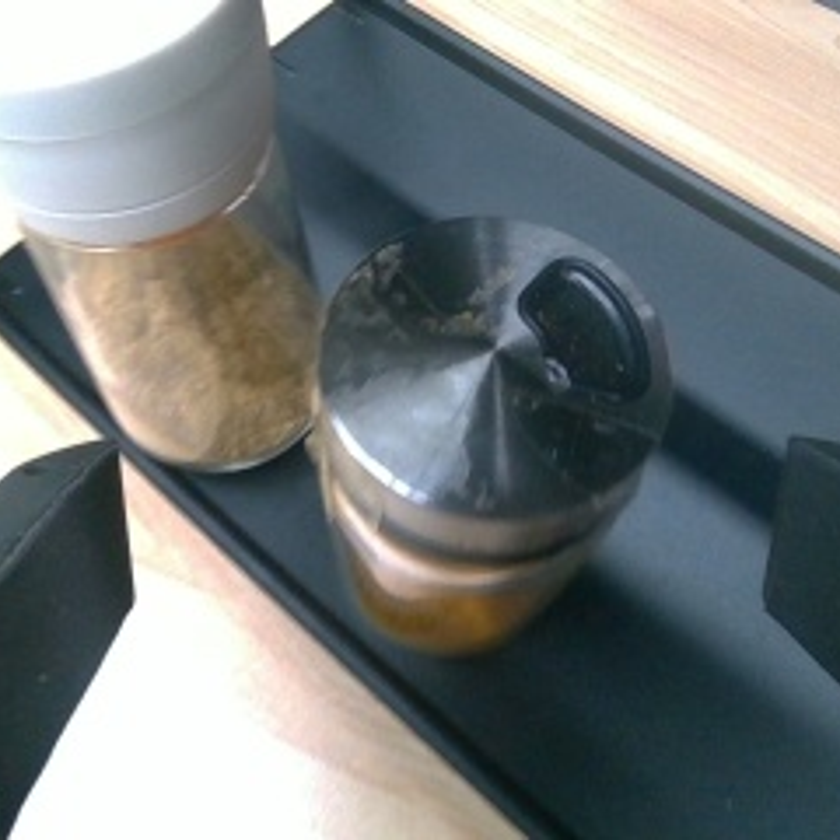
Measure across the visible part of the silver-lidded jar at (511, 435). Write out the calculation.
True span ≈ 5.1 cm
Edge pixels: (320, 435), (659, 435)
Span in the image = 659 - 320 = 339 px
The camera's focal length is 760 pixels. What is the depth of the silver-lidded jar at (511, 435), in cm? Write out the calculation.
Depth = focal length · true span / span in the image = 760 · 5.1 / 339 = 11.4 cm
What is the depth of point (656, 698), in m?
0.201
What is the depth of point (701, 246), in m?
0.264
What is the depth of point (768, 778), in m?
0.192
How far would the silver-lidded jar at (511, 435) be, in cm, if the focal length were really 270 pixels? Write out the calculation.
Depth = focal length · true span / span in the image = 270 · 5.1 / 339 = 4.1 cm
